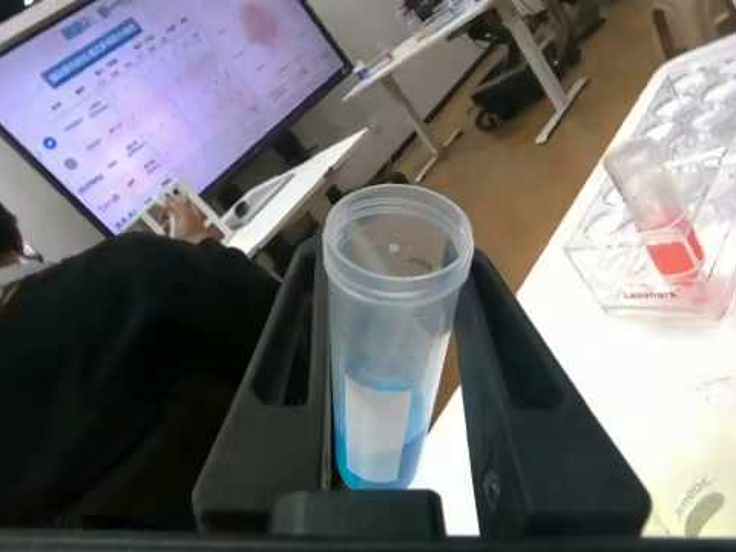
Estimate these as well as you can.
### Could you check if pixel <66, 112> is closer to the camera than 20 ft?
Yes.

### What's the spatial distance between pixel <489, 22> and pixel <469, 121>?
2.1 ft.

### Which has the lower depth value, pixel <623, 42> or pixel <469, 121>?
Pixel <623, 42>.

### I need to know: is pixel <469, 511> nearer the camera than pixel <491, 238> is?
Yes.

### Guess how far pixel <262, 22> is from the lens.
9.8 ft.

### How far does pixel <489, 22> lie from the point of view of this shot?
10.4 ft.

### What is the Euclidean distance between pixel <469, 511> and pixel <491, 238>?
6.1 ft.

